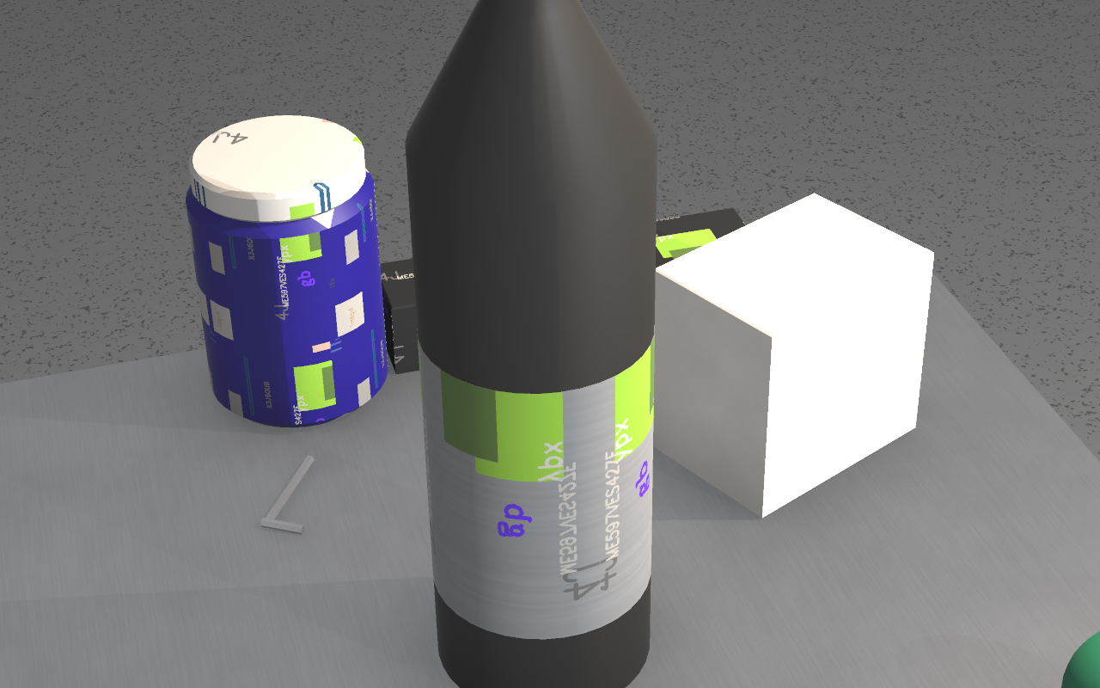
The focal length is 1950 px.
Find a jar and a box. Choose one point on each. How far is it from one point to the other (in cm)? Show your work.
Jar: at (288, 269), depth ≈ 87.9 cm
Box: at (789, 350), depth ≈ 82.8 cm
Difference in the image plane ≈ 22.3 cm
Depth difference = 87.9 - 82.8 = 5.1 cm
Straight-line distance = √(difference in the image plane² + depth difference²) = √(22.3² + 5.1²) = 22.9 cm
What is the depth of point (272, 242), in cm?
87.0
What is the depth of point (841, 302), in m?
0.839
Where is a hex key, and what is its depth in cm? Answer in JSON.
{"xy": [283, 500], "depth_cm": 88.2}
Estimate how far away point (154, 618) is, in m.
0.821
